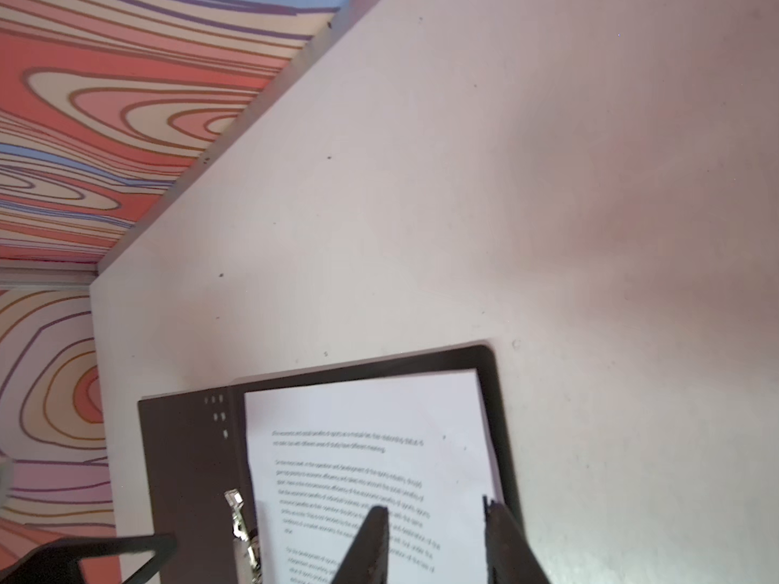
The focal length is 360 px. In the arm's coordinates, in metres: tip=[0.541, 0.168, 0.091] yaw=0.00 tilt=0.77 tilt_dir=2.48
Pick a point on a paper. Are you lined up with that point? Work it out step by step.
Paper: at (353, 446)
Spot straight below the gripper: (533, 442)
Offset right in the picture ≈ -0.113 m
Offset up in the picture ≈ -0.025 m
Picture right, in the arm's axes = (cos(yaw), sin(yaw)) = (cos(0.00), sin(0.00)) = (1.000, 0.000)
Picture up, in the arm's axes = (-sin(yaw), cos(yaw)) = (0.000, 1.000)
Move = offset right × picture right + offset up × picture up = -0.113 × (1.000, 0.000) + (-0.025) × (0.000, 1.000) = (-0.113, -0.025) m
New position = tip + move = (0.541, 0.168) + (-0.113, -0.025) = (0.428, 0.143) m
Length of the move = √((-0.113)² + (-0.025)²) = 0.116 m
Lined up (within 0.02 m)? 0.116 ≥ 0.02, so no
